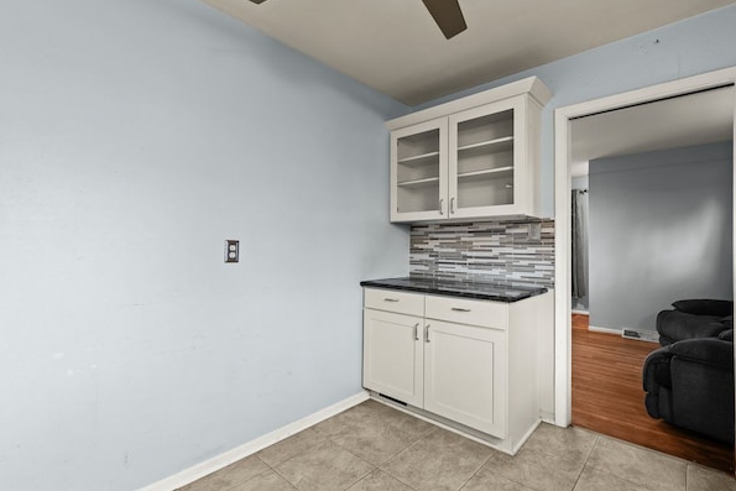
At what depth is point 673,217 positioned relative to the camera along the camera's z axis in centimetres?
446

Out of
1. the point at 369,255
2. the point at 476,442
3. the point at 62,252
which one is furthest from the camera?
the point at 369,255

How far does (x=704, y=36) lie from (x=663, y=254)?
3467mm

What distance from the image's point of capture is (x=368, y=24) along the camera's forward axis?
1991 mm

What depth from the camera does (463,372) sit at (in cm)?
216

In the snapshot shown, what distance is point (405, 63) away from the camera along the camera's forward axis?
2.43 m

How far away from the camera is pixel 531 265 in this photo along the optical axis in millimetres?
2519

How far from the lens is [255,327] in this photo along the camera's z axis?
6.71 feet

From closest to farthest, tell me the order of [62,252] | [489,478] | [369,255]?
[62,252]
[489,478]
[369,255]

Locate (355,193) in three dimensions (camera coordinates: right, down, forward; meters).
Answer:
(-0.10, -0.39, 2.66)

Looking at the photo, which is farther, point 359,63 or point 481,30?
point 359,63

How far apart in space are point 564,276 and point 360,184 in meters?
1.55

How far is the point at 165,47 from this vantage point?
1681 millimetres

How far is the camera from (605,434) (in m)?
2.26

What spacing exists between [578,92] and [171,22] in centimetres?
240

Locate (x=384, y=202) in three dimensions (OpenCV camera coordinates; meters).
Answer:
(0.13, -0.36, 2.92)

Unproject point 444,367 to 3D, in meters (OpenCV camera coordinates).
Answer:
(0.48, 0.76, 2.24)

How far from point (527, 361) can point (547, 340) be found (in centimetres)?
30

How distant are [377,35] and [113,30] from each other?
1350 mm

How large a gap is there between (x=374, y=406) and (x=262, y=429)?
0.85 metres

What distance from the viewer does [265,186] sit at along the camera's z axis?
2093 mm

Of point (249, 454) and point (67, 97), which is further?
point (249, 454)
